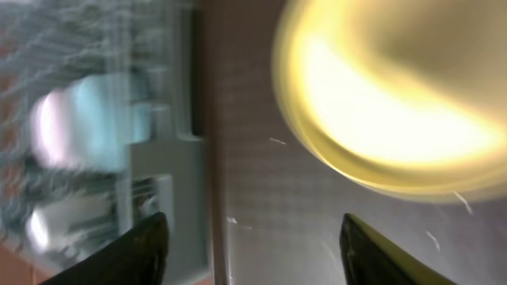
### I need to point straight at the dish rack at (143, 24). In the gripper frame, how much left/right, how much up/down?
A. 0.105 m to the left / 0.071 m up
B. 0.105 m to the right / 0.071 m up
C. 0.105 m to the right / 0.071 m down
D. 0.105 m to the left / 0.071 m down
A.

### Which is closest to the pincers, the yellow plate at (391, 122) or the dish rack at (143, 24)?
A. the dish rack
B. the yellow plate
B.

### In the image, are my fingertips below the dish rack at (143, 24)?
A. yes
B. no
A.

